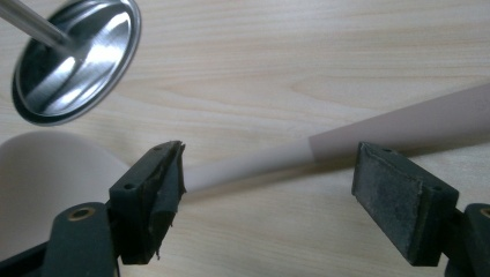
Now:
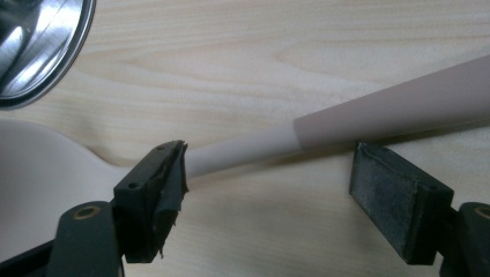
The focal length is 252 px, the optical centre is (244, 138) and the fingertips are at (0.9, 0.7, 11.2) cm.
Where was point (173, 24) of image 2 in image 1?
[205, 59]
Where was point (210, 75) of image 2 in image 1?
[235, 101]
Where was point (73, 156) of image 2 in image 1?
[107, 166]
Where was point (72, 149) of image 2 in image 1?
[106, 159]
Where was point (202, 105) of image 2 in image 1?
[227, 125]
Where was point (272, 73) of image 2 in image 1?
[287, 100]
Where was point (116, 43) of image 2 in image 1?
[154, 73]
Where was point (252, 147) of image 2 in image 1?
[272, 156]
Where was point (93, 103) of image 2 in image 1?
[128, 121]
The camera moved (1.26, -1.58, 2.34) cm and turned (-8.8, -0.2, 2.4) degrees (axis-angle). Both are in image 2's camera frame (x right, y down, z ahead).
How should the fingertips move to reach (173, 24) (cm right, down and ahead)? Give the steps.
Same point in image 1: (205, 59)
Lens distortion: small
With the camera's turn undone = (205, 59) rotated by (8.8, 0.2, -2.4) degrees = (199, 16)
Parallax in x = 199 − 173 = 26 px
Pixels from centre = 199 − 244 = -45 px
Depth = (focal length × move right − pixels from centre × move ahead) ÷ parallax = (252 × 1.26 − (-45) × 2.34) ÷ 26 = (317.52 − (-105.3)) ÷ 26 = 422.82 ÷ 26 = 16.3 cm
Right of the camera = (x − centre x) × depth ÷ focal length = (173 − 244) × 16.3 ÷ 252 = -4.6 cm
Down from the camera = (y − centre y) × depth ÷ focal length = (24 − 138) × 16.3 ÷ 252 = -7.4 cm
From the fingertips = (right, down, depth) − fingertips = (-4.6, -7.4, 16.3) − (0.9, 0.7, 11.2) = (-5.5, -8.1, 5.1) cm
Between the fingers? no
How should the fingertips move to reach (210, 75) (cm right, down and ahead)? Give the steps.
Same point in image 1: (235, 101)
Lens distortion: small
With the camera's turn undone = (235, 101) rotated by (8.8, 0.2, -2.4) degrees = (233, 61)
Parallax in x = 233 − 210 = 23 px
Pixels from centre = 233 − 244 = -11 px
Depth = (focal length × move right − pixels from centre × move ahead) ÷ parallax = (252 × 1.26 − (-11) × 2.34) ÷ 23 = (317.52 − (-25.74)) ÷ 23 = 343.26 ÷ 23 = 14.9 cm
Right of the camera = (x − centre x) × depth ÷ focal length = (210 − 244) × 14.9 ÷ 252 = -2.0 cm
Down from the camera = (y − centre y) × depth ÷ focal length = (75 − 138) × 14.9 ÷ 252 = -3.7 cm
From the fingertips = (right, down, depth) − fingertips = (-2.0, -3.7, 14.9) − (0.9, 0.7, 11.2) = (-2.9, -4.4, 3.7) cm
Between the fingers? no
